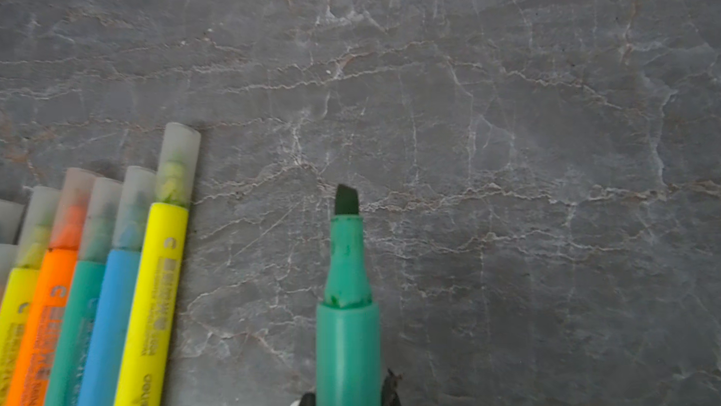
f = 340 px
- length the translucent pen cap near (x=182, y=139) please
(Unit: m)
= 0.034
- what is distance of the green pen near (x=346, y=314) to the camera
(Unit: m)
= 0.074
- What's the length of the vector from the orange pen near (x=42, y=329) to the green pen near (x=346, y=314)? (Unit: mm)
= 144
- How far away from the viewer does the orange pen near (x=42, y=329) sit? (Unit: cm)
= 14.0
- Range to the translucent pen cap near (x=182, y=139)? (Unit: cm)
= 15.5
